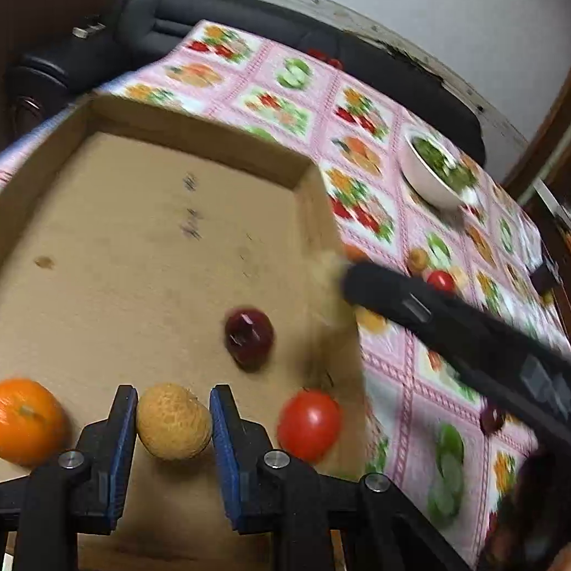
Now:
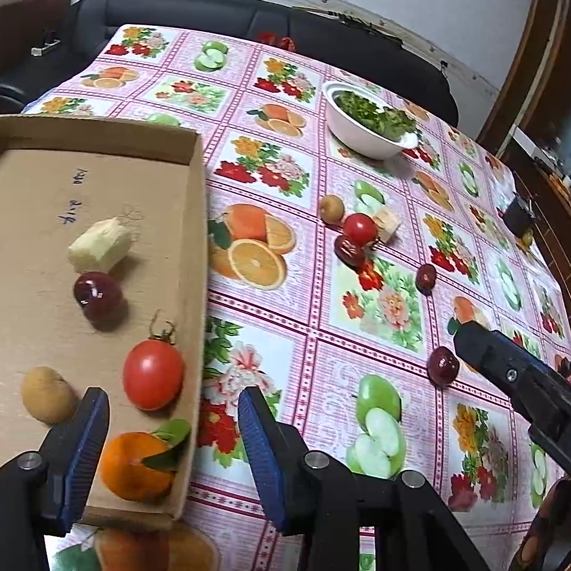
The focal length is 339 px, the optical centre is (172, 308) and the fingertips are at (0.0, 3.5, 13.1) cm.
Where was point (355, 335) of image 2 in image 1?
[436, 386]
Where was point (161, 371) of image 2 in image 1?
[327, 426]
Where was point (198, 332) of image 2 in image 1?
[358, 387]
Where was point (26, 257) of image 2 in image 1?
[144, 270]
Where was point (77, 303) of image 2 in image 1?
[220, 337]
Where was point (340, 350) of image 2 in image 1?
[426, 399]
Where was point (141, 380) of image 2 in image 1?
[308, 434]
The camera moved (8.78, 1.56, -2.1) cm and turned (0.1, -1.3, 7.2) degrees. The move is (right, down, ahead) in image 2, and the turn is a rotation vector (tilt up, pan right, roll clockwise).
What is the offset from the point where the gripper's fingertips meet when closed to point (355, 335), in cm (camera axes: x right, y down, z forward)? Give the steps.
In image 1: (436, 386)
Lens distortion: too large to triangulate
Estimated depth ≈ 22.0 cm
Right of the camera ≈ 13.3 cm
Down from the camera ≈ 2.0 cm
From the fingertips = (right, down, depth) - fingertips = (13.3, 2.0, 22.0) - (0.0, 3.5, 13.1) = (13.3, -1.5, 8.9) cm
If I closed now, would that point be between the fingertips? no
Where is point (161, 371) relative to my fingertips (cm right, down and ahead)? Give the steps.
In image 1: (327, 426)
Lens distortion: too large to triangulate
Estimated depth ≈ 16.0 cm
Right of the camera = (x - centre x) × depth / focal length = (161 - 172) × 16.0 / 339 = -0.5 cm
Down from the camera = (y - centre y) × depth / focal length = (371 - 308) × 16.0 / 339 = 3.0 cm
From the fingertips = (right, down, depth) - fingertips = (-0.5, 3.0, 16.0) - (0.0, 3.5, 13.1) = (-0.5, -0.5, 2.9) cm
If I closed now, would that point be between the fingertips? no
